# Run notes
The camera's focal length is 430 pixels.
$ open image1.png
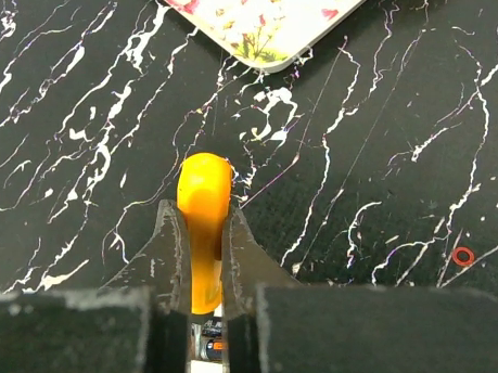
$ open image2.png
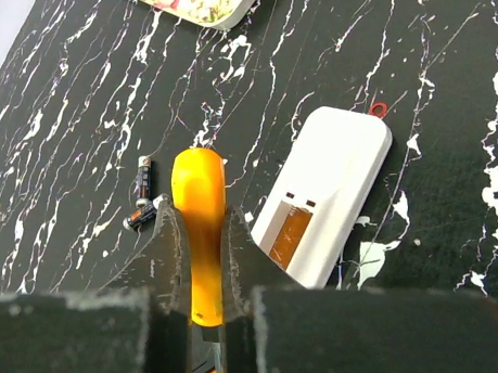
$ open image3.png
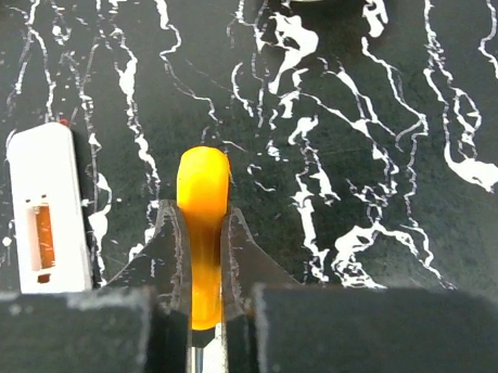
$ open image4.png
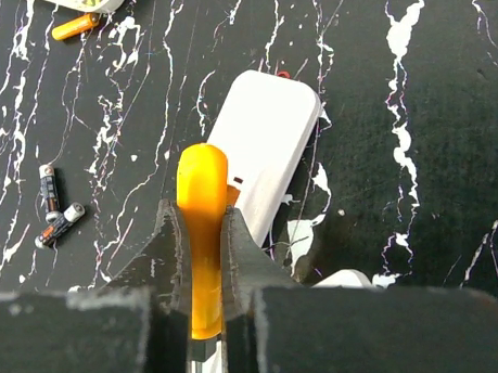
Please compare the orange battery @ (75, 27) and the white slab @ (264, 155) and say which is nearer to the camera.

The white slab.

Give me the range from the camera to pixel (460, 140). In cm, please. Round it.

18 cm.

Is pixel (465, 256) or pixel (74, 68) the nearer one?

Pixel (465, 256).

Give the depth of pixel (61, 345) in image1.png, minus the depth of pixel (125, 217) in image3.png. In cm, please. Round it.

-26 cm.

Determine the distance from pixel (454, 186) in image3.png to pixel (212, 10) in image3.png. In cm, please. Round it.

20 cm.

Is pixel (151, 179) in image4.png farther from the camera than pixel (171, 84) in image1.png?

No.

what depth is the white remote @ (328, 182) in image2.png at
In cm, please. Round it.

22 cm.

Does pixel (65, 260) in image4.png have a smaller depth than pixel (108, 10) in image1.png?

Yes.

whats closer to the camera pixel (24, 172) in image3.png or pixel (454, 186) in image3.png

Pixel (454, 186) in image3.png.

